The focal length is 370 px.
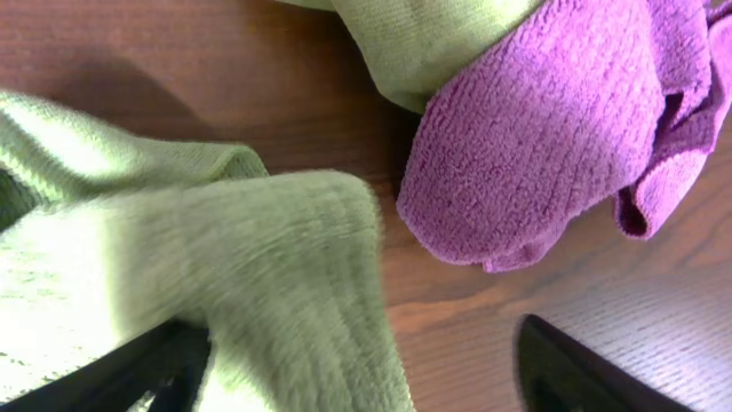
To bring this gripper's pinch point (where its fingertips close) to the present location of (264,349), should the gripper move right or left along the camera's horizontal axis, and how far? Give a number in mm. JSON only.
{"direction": "left", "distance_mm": 29}

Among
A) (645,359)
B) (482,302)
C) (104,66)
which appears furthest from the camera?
(645,359)

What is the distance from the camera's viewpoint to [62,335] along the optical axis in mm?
150

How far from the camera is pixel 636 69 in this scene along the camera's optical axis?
15.8cm

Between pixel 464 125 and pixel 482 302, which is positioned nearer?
pixel 464 125

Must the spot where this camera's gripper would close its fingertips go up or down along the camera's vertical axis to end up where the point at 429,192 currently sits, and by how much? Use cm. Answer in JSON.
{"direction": "up", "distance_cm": 4.0}

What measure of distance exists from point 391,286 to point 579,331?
0.127 meters

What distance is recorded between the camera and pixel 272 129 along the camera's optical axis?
7.58 inches

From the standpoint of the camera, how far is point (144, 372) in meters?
0.069

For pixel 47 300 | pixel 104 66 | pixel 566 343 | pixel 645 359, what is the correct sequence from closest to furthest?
pixel 566 343, pixel 47 300, pixel 104 66, pixel 645 359

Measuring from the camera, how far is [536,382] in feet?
0.285

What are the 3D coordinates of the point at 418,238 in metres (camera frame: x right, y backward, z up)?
(0.029, -0.193, -0.018)

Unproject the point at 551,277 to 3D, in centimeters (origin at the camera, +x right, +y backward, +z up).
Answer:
(11.6, -22.7, -4.5)

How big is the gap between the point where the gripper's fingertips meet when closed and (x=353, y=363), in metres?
0.032

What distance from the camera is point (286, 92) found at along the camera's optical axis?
19.7cm

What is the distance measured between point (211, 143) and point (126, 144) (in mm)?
35

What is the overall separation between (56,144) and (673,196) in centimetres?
29.9

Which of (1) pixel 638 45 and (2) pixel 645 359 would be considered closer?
(1) pixel 638 45

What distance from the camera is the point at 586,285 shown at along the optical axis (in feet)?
0.766

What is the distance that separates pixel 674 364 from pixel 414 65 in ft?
0.865

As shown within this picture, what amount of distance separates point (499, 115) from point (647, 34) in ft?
0.264

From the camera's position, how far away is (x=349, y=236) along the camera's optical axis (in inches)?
5.53

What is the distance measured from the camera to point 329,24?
0.208 m

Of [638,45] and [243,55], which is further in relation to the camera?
[243,55]

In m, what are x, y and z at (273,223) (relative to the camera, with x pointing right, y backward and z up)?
(-0.030, -0.125, -0.007)

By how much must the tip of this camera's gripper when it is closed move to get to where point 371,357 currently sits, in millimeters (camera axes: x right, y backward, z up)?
(3, -30, -17)

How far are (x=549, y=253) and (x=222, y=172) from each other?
195 millimetres
